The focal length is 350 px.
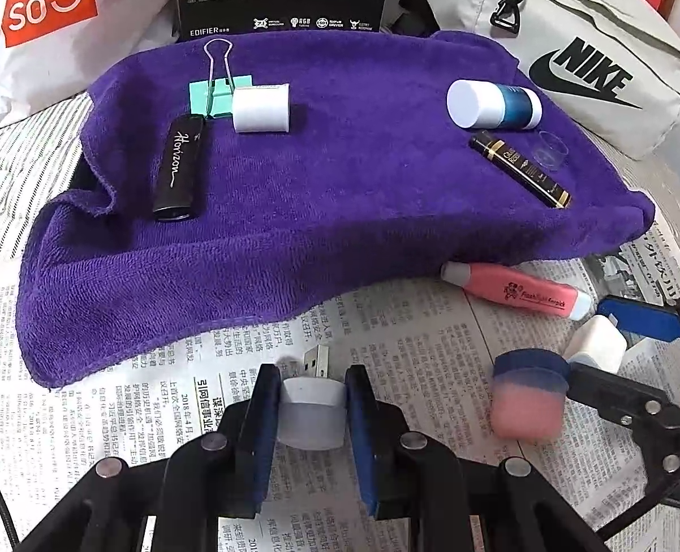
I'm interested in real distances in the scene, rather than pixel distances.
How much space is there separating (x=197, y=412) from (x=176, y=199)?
9.5cm

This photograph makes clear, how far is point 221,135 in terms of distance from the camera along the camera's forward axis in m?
0.188

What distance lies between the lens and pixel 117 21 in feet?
0.611

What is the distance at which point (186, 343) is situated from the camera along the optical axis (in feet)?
0.414

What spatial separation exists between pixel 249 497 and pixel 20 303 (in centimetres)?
11.8

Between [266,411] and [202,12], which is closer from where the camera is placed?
[266,411]

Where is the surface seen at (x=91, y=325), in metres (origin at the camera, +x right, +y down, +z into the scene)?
(-0.092, 0.018, 0.105)

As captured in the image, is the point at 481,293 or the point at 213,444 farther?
the point at 481,293

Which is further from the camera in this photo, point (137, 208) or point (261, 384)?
point (137, 208)

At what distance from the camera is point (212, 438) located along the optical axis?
2.99 inches

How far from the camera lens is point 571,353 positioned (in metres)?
0.134

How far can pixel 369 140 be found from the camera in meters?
0.199

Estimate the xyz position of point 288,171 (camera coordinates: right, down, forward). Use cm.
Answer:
(-2.6, -5.6, 17.7)

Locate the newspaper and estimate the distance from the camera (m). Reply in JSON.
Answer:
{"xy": [102, 404], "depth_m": 0.107}

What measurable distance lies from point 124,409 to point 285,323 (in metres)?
0.075

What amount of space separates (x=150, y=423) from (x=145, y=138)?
0.162 meters

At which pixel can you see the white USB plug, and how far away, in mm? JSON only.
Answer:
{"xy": [311, 412], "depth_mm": 104}

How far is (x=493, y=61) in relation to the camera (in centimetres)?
25.7

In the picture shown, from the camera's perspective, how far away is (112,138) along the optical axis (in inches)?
5.72
